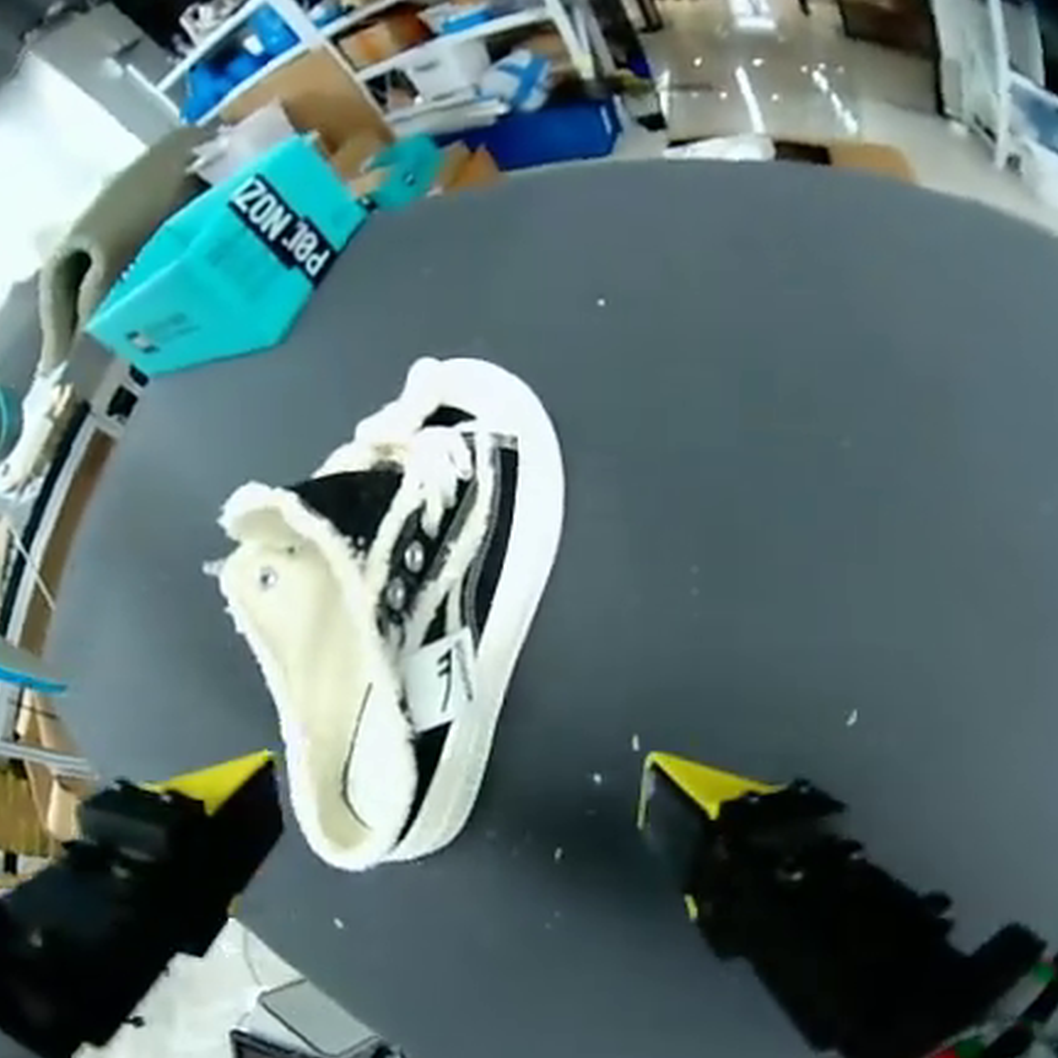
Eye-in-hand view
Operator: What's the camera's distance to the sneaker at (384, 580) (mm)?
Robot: around 166 mm
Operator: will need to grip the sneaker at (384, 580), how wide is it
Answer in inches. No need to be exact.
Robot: around 6 in
